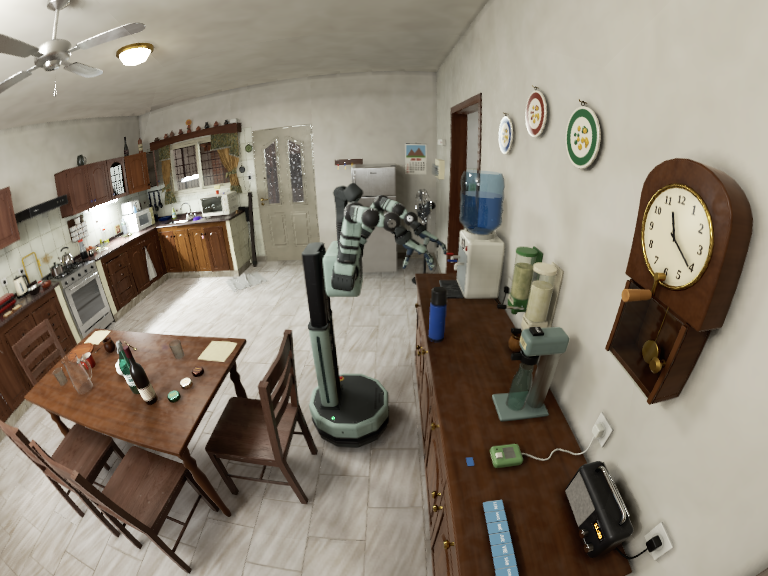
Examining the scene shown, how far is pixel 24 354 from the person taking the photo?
1760 mm

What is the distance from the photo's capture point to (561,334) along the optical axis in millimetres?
951

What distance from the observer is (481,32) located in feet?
5.707

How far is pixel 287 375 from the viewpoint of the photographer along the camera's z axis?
4.700 feet

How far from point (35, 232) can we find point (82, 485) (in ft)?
12.475

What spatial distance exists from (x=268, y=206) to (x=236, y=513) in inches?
165.88

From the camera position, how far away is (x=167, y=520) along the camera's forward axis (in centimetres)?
127.4

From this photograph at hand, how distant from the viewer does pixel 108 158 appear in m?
3.426

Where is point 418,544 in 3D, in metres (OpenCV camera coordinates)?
(0.177, 1.319, 1.312)

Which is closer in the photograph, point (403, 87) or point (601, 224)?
point (601, 224)

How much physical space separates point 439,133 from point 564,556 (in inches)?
173.01

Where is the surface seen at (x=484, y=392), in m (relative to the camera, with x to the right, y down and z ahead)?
(0.397, 0.412, 1.203)

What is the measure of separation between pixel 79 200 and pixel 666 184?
16.636 feet

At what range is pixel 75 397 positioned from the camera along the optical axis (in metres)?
1.142

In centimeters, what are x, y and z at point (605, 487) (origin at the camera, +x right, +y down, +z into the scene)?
(58.1, 52.3, 60.4)

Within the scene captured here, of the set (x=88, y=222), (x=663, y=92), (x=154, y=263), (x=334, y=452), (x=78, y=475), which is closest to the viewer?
(x=663, y=92)

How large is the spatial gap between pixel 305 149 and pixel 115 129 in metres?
3.213

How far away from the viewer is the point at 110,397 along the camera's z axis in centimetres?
119.9

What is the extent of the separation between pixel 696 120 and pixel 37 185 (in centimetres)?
526.2

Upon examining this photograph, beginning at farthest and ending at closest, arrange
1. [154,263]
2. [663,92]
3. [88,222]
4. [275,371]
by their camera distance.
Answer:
1. [154,263]
2. [88,222]
3. [275,371]
4. [663,92]

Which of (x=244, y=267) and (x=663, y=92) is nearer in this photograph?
(x=663, y=92)

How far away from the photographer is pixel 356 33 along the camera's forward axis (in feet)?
7.361

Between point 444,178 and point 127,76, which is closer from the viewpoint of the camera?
point 127,76
